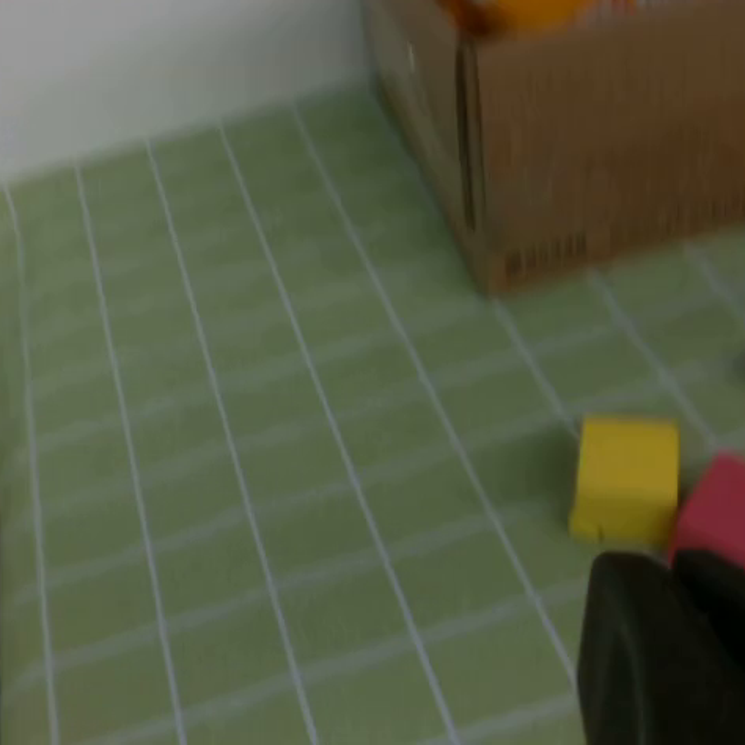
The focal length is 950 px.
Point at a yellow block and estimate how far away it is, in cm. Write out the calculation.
Pixel: (627, 470)
Edge pixels: (621, 537), (632, 419)
Apparent span = sqrt((632 - 621)**2 + (537 - 419)**2) = 119 px
Actual span ~ 4.8 cm
Depth = focal length * actual span / apparent span = 950 * 4.8 / 119 = 38.3 cm
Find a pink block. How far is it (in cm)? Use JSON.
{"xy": [736, 516], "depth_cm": 35.1}
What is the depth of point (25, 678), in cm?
40.9
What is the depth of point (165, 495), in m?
0.46
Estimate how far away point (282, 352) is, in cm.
50.2
